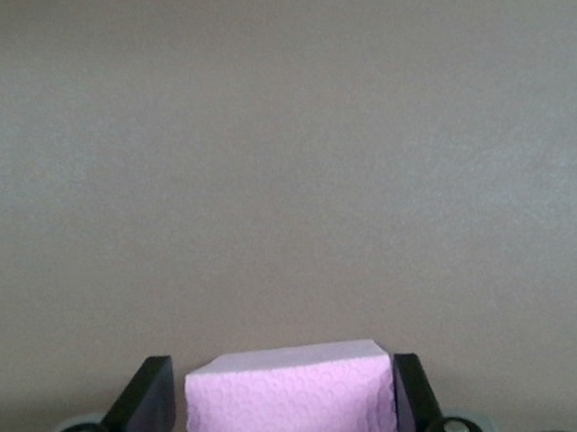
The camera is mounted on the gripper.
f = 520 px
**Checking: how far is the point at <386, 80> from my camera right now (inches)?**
8.9 inches

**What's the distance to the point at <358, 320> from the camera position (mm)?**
213 millimetres

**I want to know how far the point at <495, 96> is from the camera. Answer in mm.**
225 millimetres

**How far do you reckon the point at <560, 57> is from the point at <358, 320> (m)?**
0.151 metres

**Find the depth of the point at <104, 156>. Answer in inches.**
8.8 inches

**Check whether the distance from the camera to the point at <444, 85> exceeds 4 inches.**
yes

